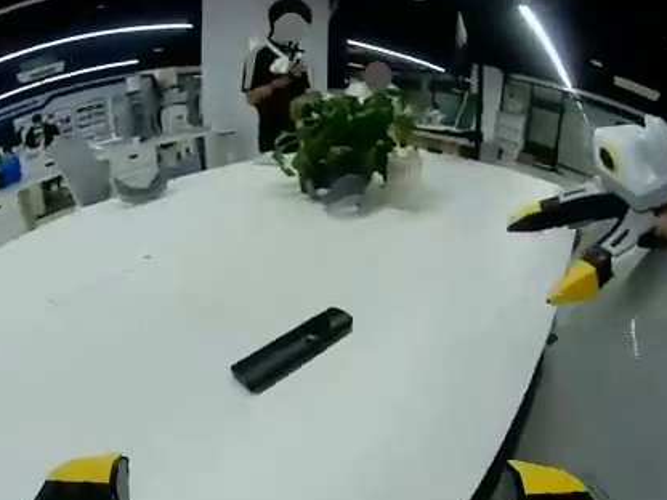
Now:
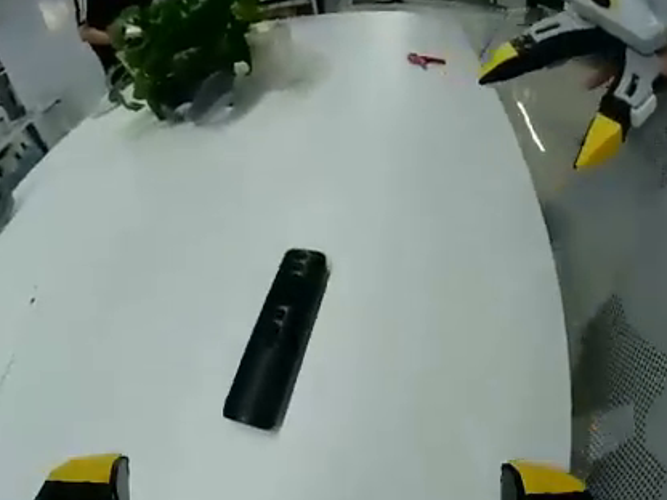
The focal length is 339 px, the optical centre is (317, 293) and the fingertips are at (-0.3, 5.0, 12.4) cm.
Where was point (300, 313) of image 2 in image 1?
[317, 343]
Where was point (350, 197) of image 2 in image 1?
[397, 296]
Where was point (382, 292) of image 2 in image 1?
[378, 356]
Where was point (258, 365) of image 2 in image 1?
[268, 356]
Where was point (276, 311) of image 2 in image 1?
[304, 336]
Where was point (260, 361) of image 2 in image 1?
[271, 354]
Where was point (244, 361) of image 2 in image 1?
[262, 350]
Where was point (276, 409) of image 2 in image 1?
[263, 383]
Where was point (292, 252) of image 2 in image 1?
[333, 309]
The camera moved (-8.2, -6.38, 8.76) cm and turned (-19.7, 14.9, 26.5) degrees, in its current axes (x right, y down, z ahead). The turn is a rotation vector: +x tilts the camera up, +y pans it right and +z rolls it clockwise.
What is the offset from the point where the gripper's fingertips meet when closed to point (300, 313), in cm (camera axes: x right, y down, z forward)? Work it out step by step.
In image 1: (317, 343)
Lens distortion: small
With the camera's turn undone = (317, 343) rotated by (19.7, -14.9, -26.5) degrees = (225, 244)
Shift in x = 225 - 300 = -75 px
Pixels from centre = 225 - 317 = -92 px
Depth = (focal length · move right - pixels from centre · move ahead) / shift = (339 · (-8.2) - (-92) · 8.76) / (-75) = (-2779.8 - (-805.92)) / (-75) = -1973.88 / (-75) = 26.3 cm
Right of the camera = (x - centre x) · depth / focal length = (300 - 317) · 26.3 / 339 = -1.3 cm
Down from the camera = (y - centre y) · depth / focal length = (313 - 293) · 26.3 / 339 = 1.6 cm
From the fingertips = (right, down, depth) - fingertips = (-1.3, 1.6, 26.3) - (-0.3, 5.0, 12.4) = (-1.0, -3.4, 13.9) cm
Between the fingers? no
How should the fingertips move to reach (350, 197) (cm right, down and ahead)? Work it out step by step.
In image 1: (397, 296)
Lens distortion: small
With the camera's turn undone = (397, 296) rotated by (19.7, -14.9, -26.5) degrees = (277, 162)
Shift in x = 277 - 350 = -73 px
Pixels from centre = 277 - 317 = -40 px
Depth = (focal length · move right - pixels from centre · move ahead) / shift = (339 · (-8.2) - (-40) · 8.76) / (-73) = (-2779.8 - (-350.4)) / (-73) = -2429.4 / (-73) = 33.3 cm
Right of the camera ≈ 3.3 cm
Down from the camera ≈ -9.6 cm
From the fingertips = (right, down, depth) - fingertips = (3.3, -9.6, 33.3) - (-0.3, 5.0, 12.4) = (3.6, -14.6, 20.9) cm
Between the fingers? no
